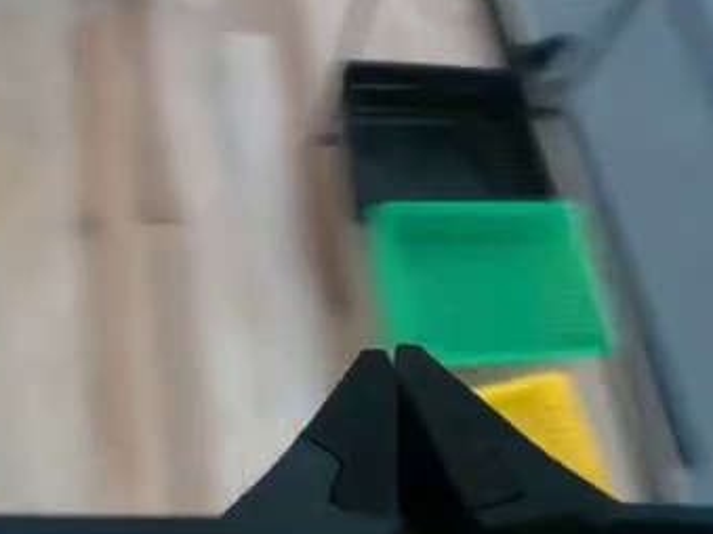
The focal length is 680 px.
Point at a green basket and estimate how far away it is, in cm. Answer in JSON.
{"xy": [484, 268], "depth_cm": 52.2}
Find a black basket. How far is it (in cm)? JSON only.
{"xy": [432, 118], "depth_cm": 55.4}
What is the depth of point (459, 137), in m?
0.557
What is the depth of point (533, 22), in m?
0.695
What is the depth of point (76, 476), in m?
0.445
